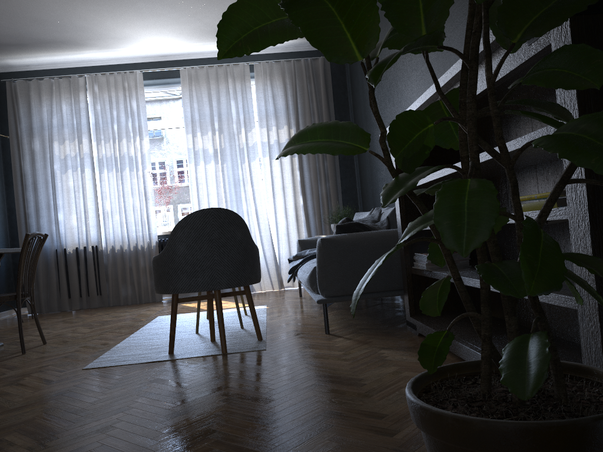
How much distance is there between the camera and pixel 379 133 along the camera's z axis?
5146mm

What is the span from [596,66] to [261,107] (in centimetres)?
565

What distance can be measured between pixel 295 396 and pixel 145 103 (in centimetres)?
518

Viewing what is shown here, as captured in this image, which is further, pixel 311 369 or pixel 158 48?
pixel 158 48

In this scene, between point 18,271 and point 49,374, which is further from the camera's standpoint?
point 18,271

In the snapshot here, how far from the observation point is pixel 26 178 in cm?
621

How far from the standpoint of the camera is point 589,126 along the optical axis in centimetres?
70

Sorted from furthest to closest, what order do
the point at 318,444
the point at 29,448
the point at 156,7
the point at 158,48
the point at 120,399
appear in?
the point at 158,48 > the point at 156,7 > the point at 120,399 > the point at 29,448 > the point at 318,444

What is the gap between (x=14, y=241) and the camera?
6.32 m

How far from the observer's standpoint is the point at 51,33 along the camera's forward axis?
18.1 feet

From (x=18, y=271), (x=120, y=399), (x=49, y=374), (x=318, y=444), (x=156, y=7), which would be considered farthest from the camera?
(x=156, y=7)

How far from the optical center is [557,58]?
913mm

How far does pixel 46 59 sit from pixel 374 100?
6426 millimetres

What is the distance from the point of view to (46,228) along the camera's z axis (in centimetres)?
620

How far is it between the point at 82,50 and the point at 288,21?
5.77 metres

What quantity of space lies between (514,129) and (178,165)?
198 inches

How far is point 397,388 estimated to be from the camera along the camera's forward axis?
196 centimetres

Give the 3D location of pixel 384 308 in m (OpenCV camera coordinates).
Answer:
(0.64, 0.57, 4.03)

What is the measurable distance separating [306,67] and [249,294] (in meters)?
4.06

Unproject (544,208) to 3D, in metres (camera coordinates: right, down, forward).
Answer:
(0.42, -0.04, 0.89)

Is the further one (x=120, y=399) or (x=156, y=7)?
(x=156, y=7)

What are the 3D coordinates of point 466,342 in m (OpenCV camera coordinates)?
(0.70, 0.46, 2.22)

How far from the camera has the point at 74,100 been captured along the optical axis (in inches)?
244
